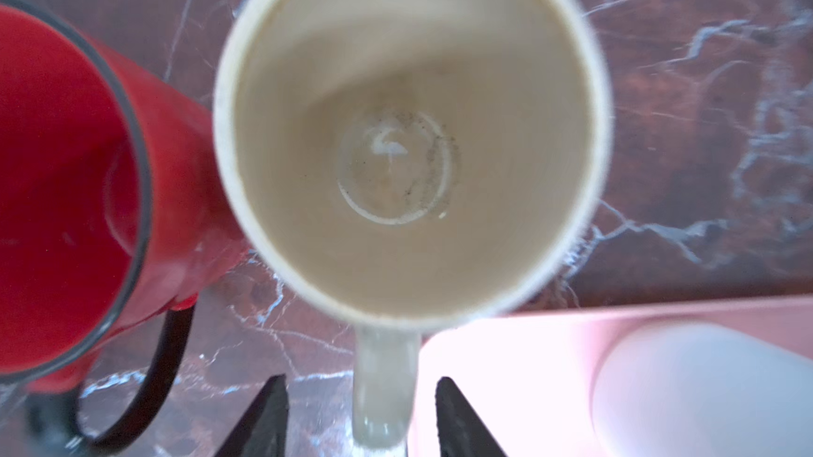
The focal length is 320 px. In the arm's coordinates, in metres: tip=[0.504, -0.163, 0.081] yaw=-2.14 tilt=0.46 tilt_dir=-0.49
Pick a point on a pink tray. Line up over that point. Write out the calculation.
Pink tray: pixel (521, 363)
Where the gripper would land: (363, 399)
Offset right in the image ≈ 0.077 m
Offset up in the image ≈ -0.016 m, after correcting for the viewing angle (in raw pixels, the point is above the landing spot)
Image right, in the arm's axes = (cos(yaw), sin(yaw)) = (cos(-2.14), sin(-2.14)) = (-0.539, -0.842)
Image up, in the arm's axes = (-sin(yaw), cos(yaw)) = (0.842, -0.539)
Move = offset right * image right + offset up * image up = 0.077 * (-0.539, -0.842) + (-0.016) * (0.842, -0.539) = (-0.055, -0.056) m
Target = tip + move = (0.504, -0.163) + (-0.055, -0.056) = (0.449, -0.219) m
Length of the move = sqrt((-0.055)^2 + (-0.056)^2) = 0.078 m
Lined up before moving (within 0.02 m)? 0.078 >= 0.02, so no
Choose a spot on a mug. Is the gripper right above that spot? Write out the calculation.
Mug: pixel (79, 229)
Where the gripper would land: (363, 399)
Offset right in the image ≈ -0.125 m
Offset up in the image ≈ 0.046 m
Image right, in the arm's axes = (cos(yaw), sin(yaw)) = (cos(-2.14), sin(-2.14)) = (-0.539, -0.842)
Image up, in the arm's axes = (-sin(yaw), cos(yaw)) = (0.842, -0.539)
Move = offset right * image right + offset up * image up = -0.125 * (-0.539, -0.842) + 0.046 * (0.842, -0.539) = (0.106, 0.080) m
Target = tip + move = (0.504, -0.163) + (0.106, 0.080) = (0.610, -0.083) m
Length of the move = sqrt(0.106^2 + 0.080^2) = 0.133 m
Lined up (within 0.02 m)? 0.133 >= 0.02, so no
